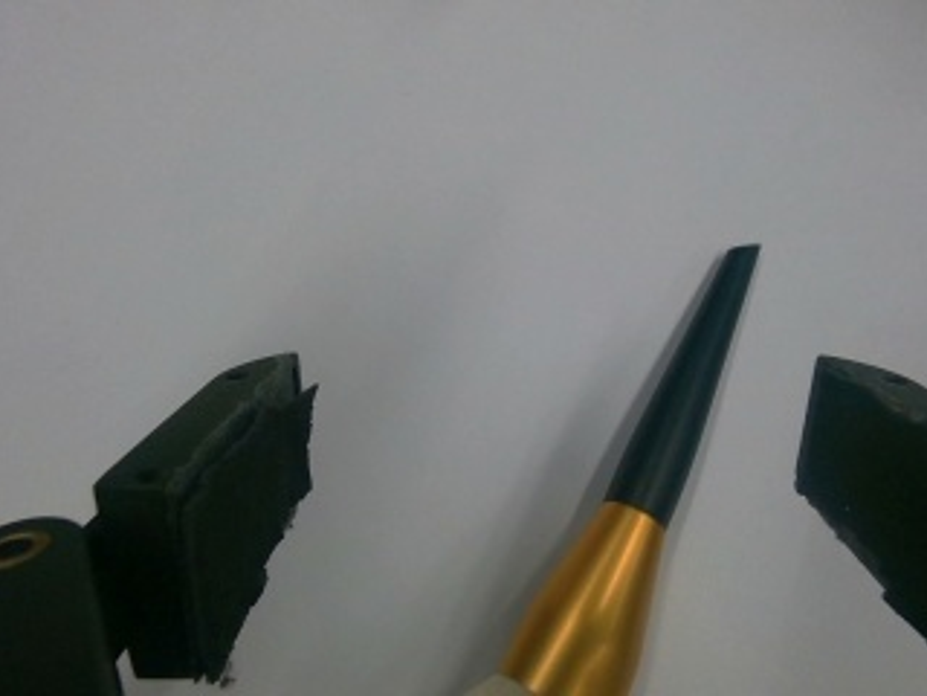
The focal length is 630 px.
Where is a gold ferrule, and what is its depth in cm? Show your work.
Location: (577, 645)
Edges: (546, 583), (643, 627)
Apparent span = √((643 − 546)² + (627 − 583)²) = 107 px
True span ≈ 2.4 cm
Distance from the camera = focal length × true span / apparent span = 630 × 2.4 / 107 = 14.1 cm
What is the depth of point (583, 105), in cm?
23.1
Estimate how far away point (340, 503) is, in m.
0.17
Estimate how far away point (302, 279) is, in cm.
20.1
